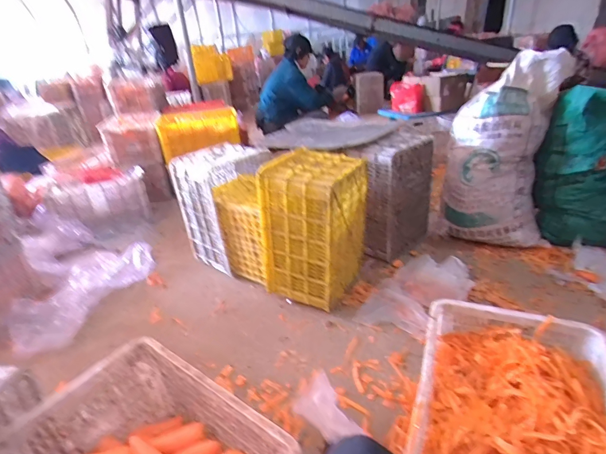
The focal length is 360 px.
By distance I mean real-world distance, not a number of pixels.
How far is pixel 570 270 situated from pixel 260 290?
1.215 metres

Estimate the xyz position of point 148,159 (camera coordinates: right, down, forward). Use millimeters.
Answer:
(-1008, -443, 2336)

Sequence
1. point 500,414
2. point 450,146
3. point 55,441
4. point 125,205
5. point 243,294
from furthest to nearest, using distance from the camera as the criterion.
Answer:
point 125,205, point 450,146, point 243,294, point 55,441, point 500,414

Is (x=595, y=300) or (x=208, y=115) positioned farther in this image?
(x=208, y=115)

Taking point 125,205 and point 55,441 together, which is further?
point 125,205

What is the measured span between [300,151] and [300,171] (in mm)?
167

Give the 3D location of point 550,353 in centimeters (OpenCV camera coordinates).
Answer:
(54.8, 28.0, 79.4)

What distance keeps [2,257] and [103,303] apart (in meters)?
0.447

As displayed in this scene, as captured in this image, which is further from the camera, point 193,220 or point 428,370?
point 193,220

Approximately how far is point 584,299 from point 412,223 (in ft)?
2.153

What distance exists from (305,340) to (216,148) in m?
0.937

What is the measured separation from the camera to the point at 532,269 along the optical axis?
142.8 centimetres

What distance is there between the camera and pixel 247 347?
1203mm

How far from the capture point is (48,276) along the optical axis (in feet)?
5.220

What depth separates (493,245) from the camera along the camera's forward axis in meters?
1.567

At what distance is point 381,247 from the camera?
154.5cm

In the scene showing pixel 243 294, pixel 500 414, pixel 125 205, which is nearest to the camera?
pixel 500 414

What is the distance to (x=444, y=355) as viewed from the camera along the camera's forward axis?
0.849m

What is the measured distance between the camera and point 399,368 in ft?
3.471

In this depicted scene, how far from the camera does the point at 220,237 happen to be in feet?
4.846

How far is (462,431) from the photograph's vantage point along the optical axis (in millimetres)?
657

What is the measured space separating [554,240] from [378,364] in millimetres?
1035

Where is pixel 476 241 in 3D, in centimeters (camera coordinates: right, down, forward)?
(77.5, 6.3, 160.1)
